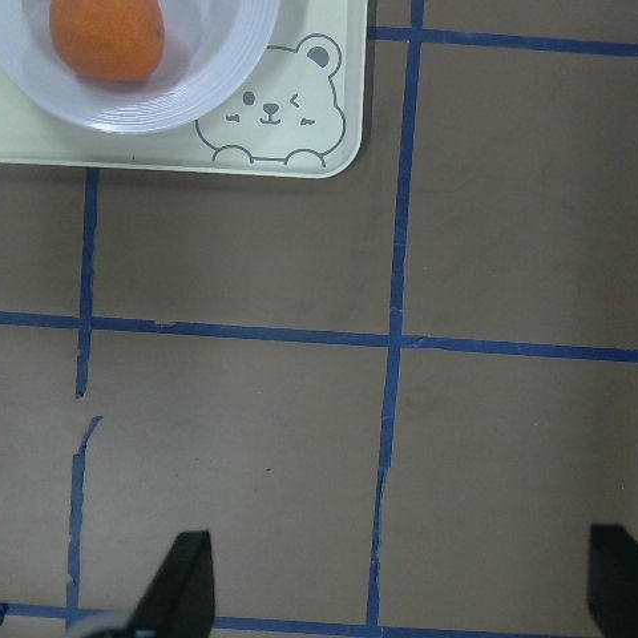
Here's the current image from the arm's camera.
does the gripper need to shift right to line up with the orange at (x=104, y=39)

no

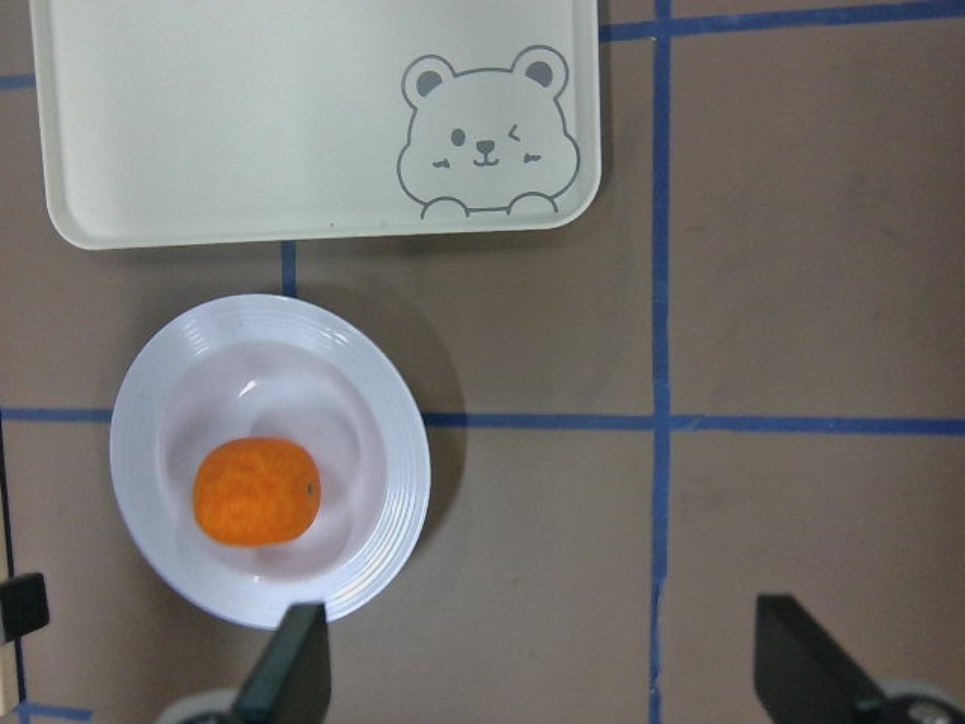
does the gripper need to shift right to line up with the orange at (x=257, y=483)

no

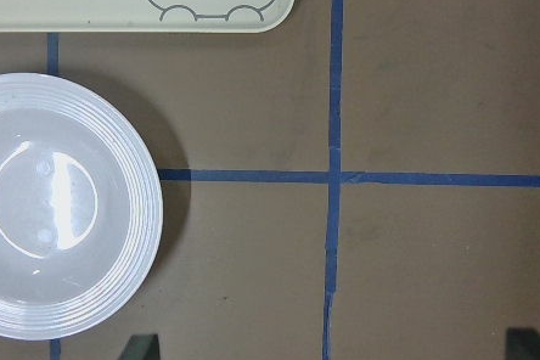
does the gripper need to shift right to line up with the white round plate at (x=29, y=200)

no

